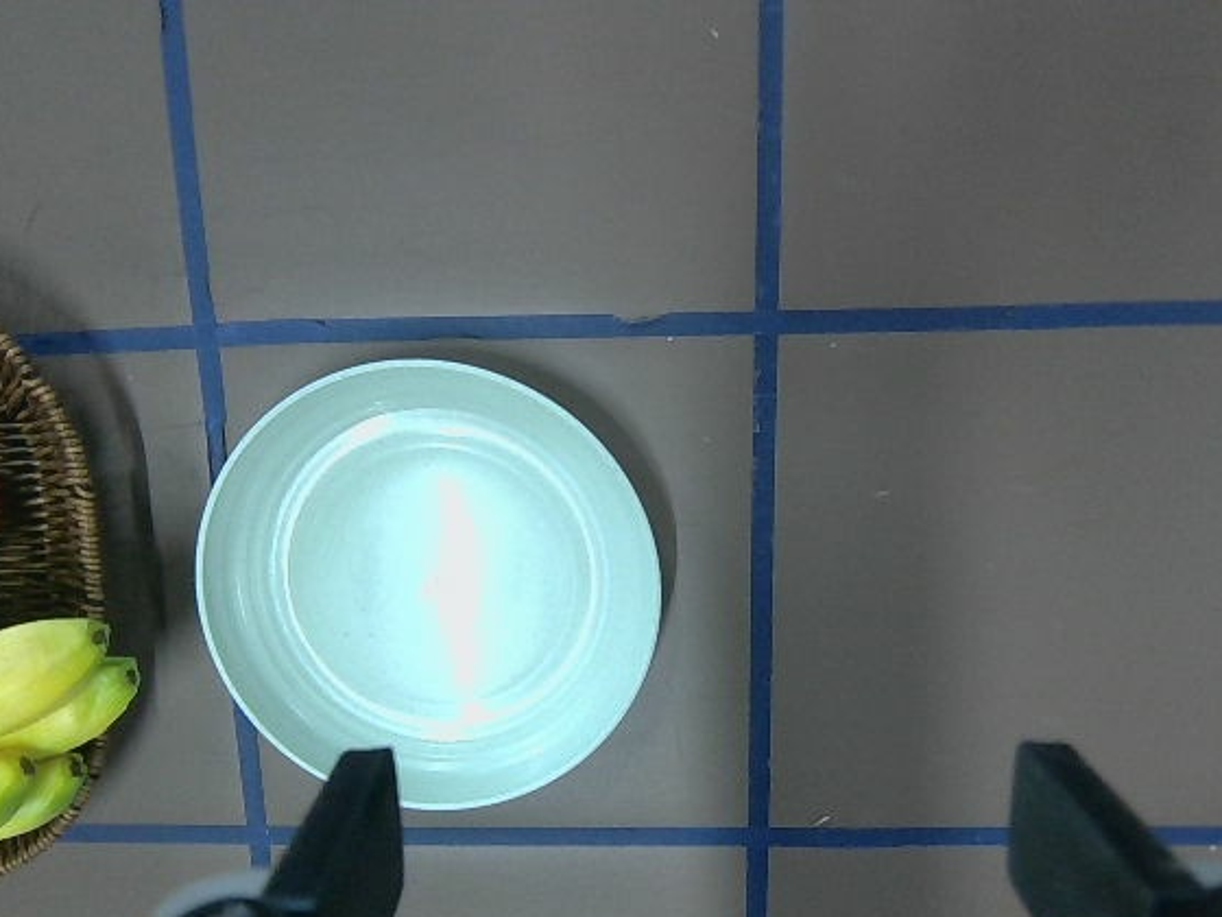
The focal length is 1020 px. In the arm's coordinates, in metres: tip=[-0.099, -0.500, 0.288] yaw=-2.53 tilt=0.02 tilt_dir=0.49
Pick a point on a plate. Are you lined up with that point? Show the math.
Plate: at (430, 577)
Where the gripper would land: (687, 474)
Gap right in the picture: about -0.113 m
Gap up in the picture: about -0.045 m
Picture right, in the arm's axes = (cos(yaw), sin(yaw)) = (cos(-2.53), sin(-2.53)) = (-0.819, -0.574)
Picture up, in the arm's axes = (-sin(yaw), cos(yaw)) = (0.574, -0.819)
Move = gap right * picture right + gap up * picture up = -0.113 * (-0.819, -0.574) + (-0.045) * (0.574, -0.819) = (0.067, 0.102) m
Goal = tip + move = (-0.099, -0.500) + (0.067, 0.102) = (-0.032, -0.398) m
Distance to move = sqrt(0.067^2 + 0.102^2) = 0.122 m
Lined up (within 0.02 m)? 0.122 >= 0.02, so no
